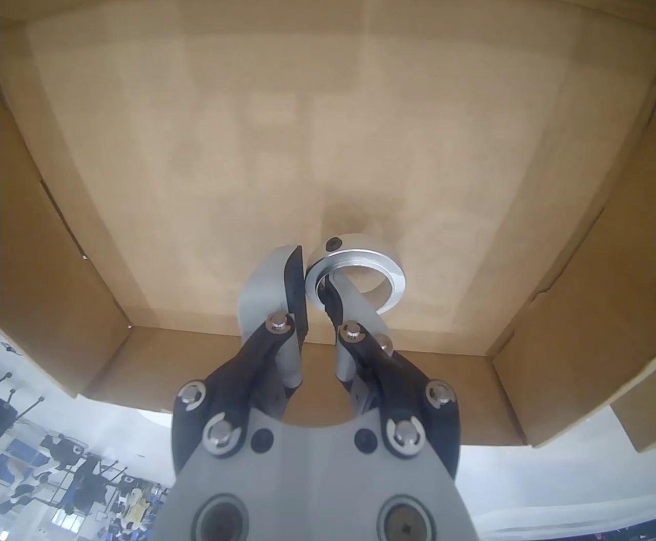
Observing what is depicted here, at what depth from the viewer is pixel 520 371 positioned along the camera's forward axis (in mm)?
155

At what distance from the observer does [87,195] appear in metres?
0.137

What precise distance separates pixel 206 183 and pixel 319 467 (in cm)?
13.0

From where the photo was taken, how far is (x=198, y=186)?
0.128 metres

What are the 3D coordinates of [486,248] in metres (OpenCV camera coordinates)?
(0.092, -0.012, 0.131)

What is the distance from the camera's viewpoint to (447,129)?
10.1cm

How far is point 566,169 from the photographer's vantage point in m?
0.103

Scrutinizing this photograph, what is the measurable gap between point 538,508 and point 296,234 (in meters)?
0.549

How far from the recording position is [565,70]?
0.269 feet

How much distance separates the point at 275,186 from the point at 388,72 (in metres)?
0.068

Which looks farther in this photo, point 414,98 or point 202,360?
point 202,360

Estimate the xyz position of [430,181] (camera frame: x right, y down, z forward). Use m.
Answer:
(0.054, -0.042, 0.115)

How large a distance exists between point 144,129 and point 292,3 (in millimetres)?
85

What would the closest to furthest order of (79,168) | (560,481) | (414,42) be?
(414,42) < (79,168) < (560,481)

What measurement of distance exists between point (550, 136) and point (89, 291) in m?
0.281

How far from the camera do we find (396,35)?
0.278ft

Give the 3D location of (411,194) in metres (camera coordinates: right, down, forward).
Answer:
(0.046, -0.037, 0.119)

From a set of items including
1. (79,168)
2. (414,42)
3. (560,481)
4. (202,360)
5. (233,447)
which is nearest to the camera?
(233,447)

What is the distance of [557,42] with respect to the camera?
0.254 feet

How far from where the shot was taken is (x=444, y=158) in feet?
0.354

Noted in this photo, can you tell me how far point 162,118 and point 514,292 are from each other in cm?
21.3

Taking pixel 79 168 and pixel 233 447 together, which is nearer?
pixel 233 447
